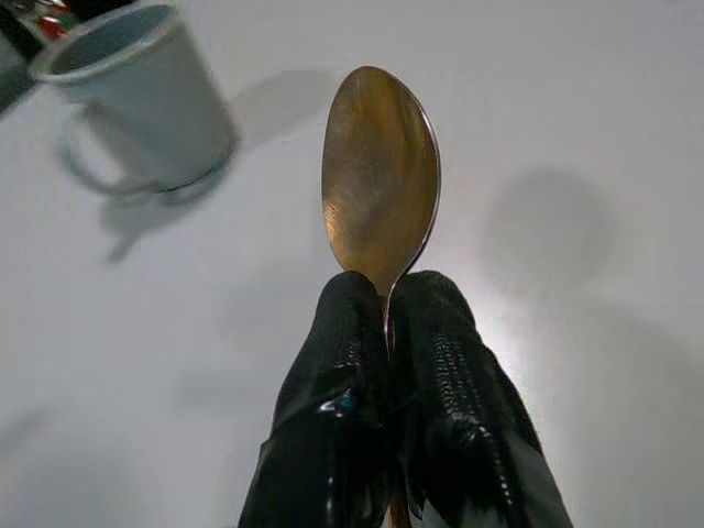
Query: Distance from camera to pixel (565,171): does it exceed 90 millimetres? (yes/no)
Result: yes
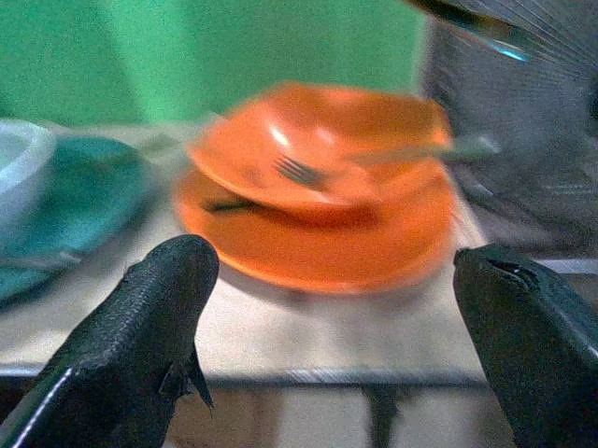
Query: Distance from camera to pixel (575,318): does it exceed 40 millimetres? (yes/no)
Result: yes
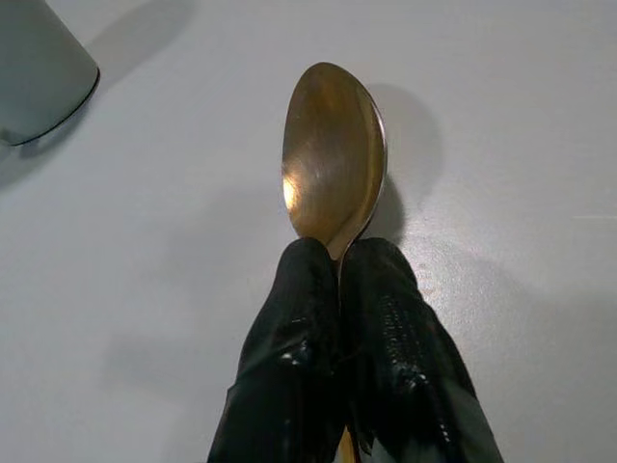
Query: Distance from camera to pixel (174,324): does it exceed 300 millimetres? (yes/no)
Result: no
